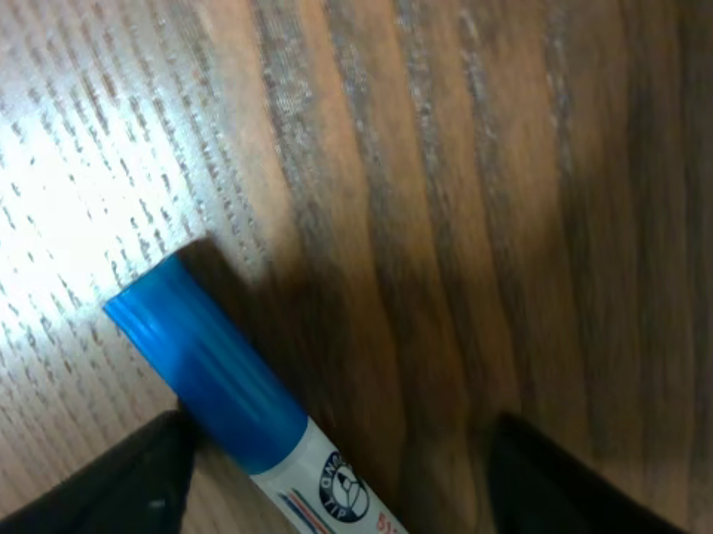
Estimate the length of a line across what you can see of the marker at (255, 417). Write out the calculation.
True span: about 1.4 cm
Endpoints: (222, 446), (287, 391)
Span in pixels = sqrt((287 - 222)^2 + (446 - 391)^2) = 85 px
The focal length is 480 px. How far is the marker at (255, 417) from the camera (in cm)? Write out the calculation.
Depth = focal length * true span / span in pixels = 480 * 1.4 / 85 = 7.9 cm
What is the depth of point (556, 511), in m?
0.067
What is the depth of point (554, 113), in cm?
7.7
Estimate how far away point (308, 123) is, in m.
0.079
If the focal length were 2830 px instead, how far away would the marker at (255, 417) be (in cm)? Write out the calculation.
Depth = focal length * true span / span in pixels = 2830 * 1.4 / 85 = 46.6 cm
